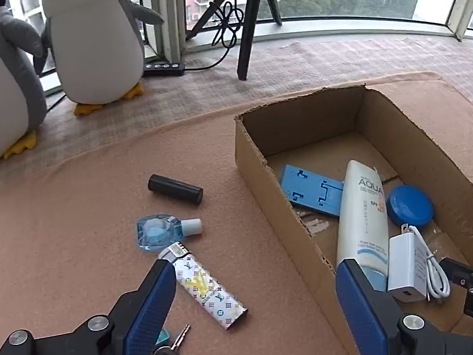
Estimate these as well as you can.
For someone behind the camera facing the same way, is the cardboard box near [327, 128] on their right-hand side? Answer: Yes.
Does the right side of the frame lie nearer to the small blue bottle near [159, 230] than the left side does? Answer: No.
